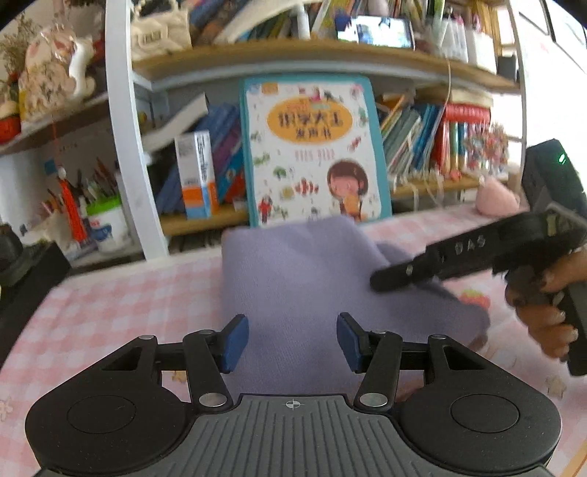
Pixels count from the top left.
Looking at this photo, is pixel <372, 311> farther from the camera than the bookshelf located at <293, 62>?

nope

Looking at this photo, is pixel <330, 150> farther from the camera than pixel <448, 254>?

yep

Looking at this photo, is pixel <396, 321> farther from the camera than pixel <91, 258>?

nope

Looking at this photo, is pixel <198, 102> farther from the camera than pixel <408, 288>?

yep

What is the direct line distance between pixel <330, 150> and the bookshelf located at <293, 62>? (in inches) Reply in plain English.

The Euclidean distance from pixel <330, 150> to the bookshelf located at <293, 62> measures 8.5 in.

